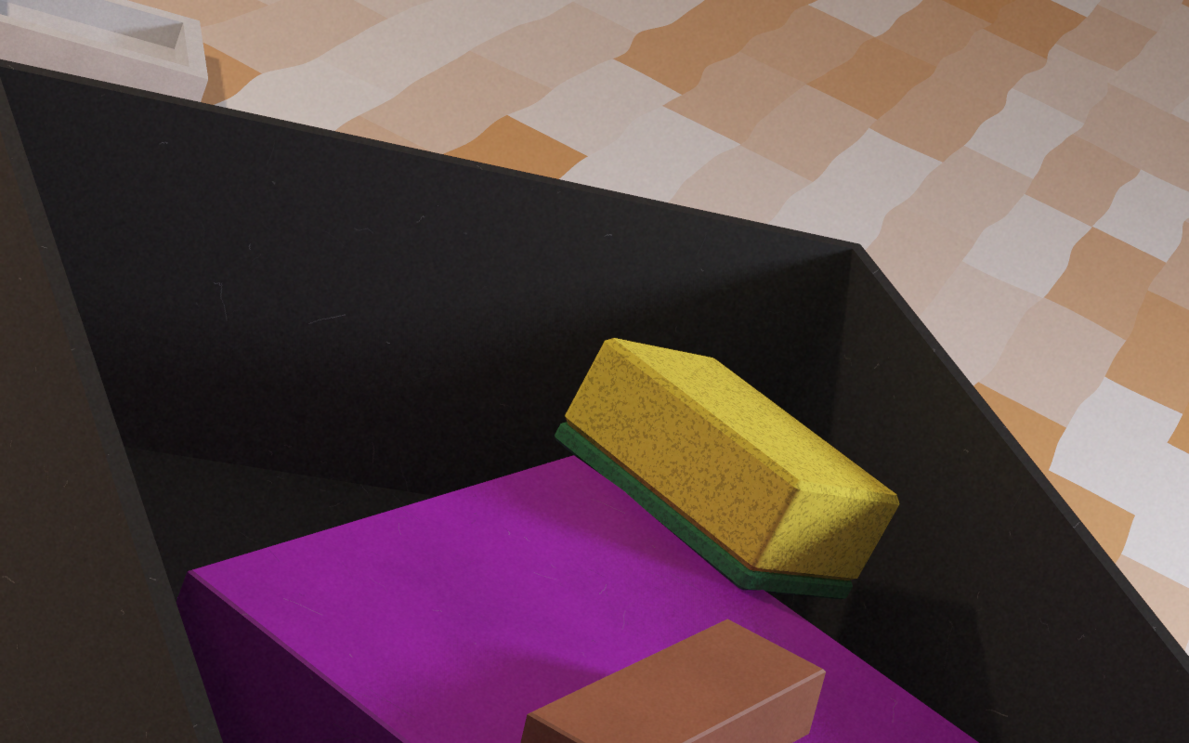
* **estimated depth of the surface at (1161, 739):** 78.2 cm
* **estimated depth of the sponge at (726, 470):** 83.8 cm
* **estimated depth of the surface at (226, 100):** 120.5 cm
